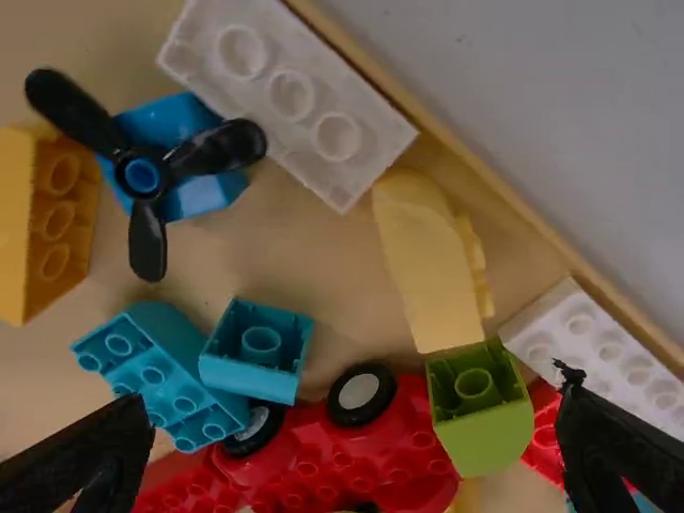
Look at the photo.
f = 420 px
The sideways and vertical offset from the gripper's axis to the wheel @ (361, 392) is 0.1 inches to the right and 1.5 inches down.
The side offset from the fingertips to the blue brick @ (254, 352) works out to 1.3 inches to the left.
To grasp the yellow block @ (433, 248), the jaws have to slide right.
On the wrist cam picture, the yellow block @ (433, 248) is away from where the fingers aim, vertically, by 1.1 inches up.
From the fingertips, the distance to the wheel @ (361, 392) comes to 2.4 inches.
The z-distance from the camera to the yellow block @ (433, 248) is 4.3 inches.
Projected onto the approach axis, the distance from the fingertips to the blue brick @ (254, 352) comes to 1.6 inches.
